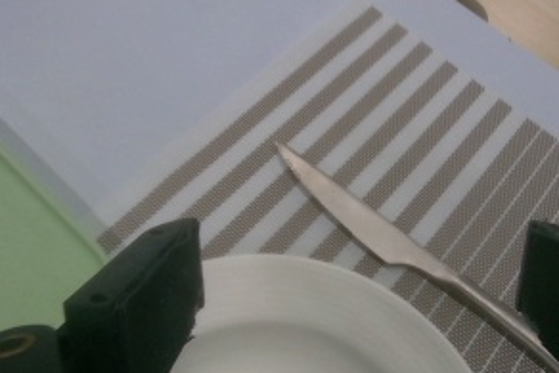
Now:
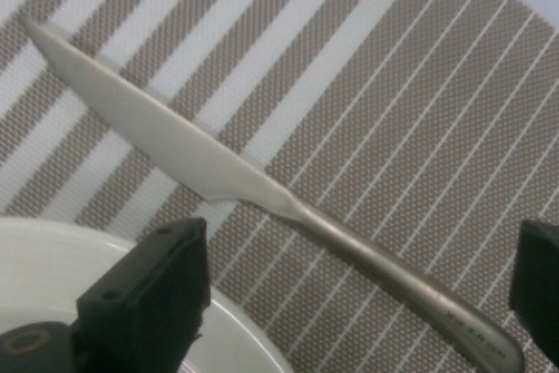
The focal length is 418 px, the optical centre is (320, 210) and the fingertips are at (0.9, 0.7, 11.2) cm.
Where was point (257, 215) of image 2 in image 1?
[419, 279]
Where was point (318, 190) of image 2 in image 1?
[459, 265]
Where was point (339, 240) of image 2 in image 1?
[475, 299]
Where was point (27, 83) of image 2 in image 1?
[271, 179]
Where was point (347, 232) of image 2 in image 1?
[481, 294]
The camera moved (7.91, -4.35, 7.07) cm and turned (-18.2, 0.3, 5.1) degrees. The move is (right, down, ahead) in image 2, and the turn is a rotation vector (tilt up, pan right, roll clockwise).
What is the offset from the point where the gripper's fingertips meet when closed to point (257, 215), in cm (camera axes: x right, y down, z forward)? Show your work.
In image 1: (419, 279)
Lens distortion: small
Without the rotation = (419, 279) rotated by (18.2, -0.3, -5.1) degrees = (417, 136)
Shift in x = 417 − 257 = 160 px
Pixels from centre = 417 − 320 = 97 px
Depth = (focal length × move right − pixels from centre × move ahead) ÷ shift = (418 × 7.91 − 97 × 7.07) ÷ 160 = (3306.38 − 685.79) ÷ 160 = 2620.59 ÷ 160 = 16.4 cm
Right of the camera = (x − centre x) × depth ÷ focal length = (257 − 320) × 16.4 ÷ 418 = -2.5 cm
Down from the camera = (y − centre y) × depth ÷ focal length = (215 − 210) × 16.4 ÷ 418 = 0.2 cm
Offset = (right, down, depth) − fingertips = (-2.5, 0.2, 16.4) − (0.9, 0.7, 11.2) = (-3.4, -0.5, 5.2) cm
If I closed now, would that point be between the fingertips? no
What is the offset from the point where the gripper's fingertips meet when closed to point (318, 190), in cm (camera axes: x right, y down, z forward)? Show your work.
In image 1: (459, 265)
Lens distortion: small
Without the rotation = (459, 265) rotated by (18.2, -0.3, -5.1) degrees = (457, 118)
Shift in x = 457 − 318 = 139 px
Pixels from centre = 457 − 320 = 137 px
Depth = (focal length × move right − pixels from centre × move ahead) ÷ shift = (418 × 7.91 − 137 × 7.07) ÷ 139 = (3306.38 − 968.59) ÷ 139 = 2337.79 ÷ 139 = 16.8 cm
Right of the camera = (x − centre x) × depth ÷ focal length = (318 − 320) × 16.8 ÷ 418 = -0.1 cm
Down from the camera = (y − centre y) × depth ÷ focal length = (190 − 210) × 16.8 ÷ 418 = -0.8 cm
Offset = (right, down, depth) − fingertips = (-0.1, -0.8, 16.8) − (0.9, 0.7, 11.2) = (-1.0, -1.5, 5.6) cm
If I closed now, would that point be between the fingertips? no
